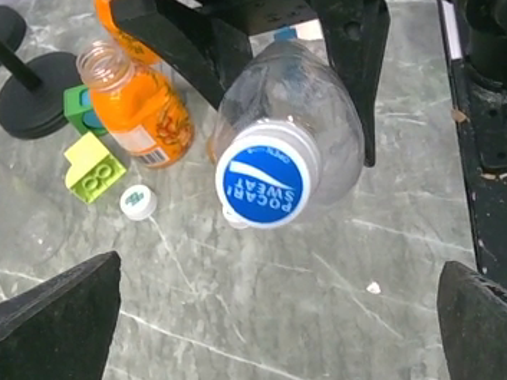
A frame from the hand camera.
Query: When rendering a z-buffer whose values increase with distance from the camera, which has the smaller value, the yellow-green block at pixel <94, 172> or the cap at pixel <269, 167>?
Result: The cap
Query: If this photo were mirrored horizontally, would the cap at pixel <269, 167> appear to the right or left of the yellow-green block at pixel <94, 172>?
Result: Left
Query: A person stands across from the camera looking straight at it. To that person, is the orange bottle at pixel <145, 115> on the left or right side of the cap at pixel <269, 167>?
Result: Right
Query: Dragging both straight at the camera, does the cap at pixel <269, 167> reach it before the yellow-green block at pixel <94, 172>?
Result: Yes
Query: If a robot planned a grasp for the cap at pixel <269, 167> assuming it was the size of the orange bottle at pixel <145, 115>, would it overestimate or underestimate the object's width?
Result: Overestimate
